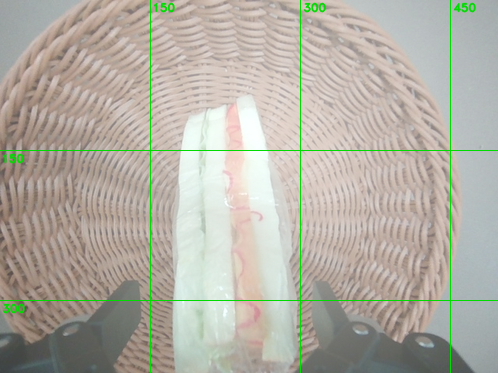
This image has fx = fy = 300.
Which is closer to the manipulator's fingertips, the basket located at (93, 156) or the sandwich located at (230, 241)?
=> sandwich
